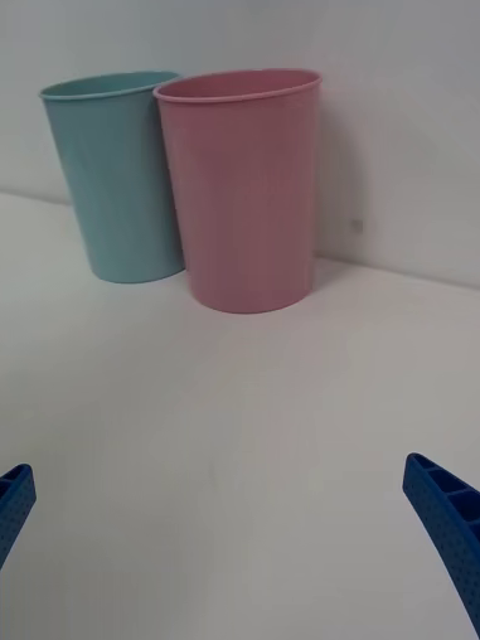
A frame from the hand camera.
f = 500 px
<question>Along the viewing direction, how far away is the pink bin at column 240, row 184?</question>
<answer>46.9cm</answer>
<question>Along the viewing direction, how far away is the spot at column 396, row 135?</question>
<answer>52.7cm</answer>
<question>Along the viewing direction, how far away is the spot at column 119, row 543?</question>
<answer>31.8cm</answer>
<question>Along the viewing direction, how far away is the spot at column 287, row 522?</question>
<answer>32.7cm</answer>
